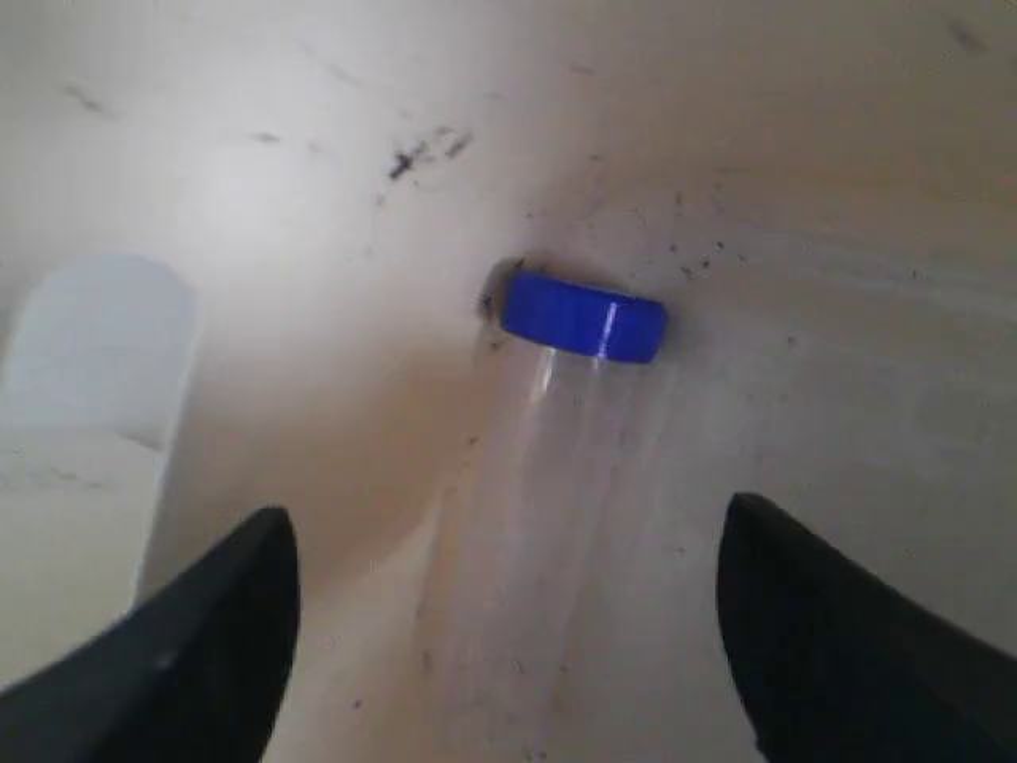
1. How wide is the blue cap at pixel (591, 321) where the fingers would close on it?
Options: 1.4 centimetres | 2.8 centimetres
1.4 centimetres
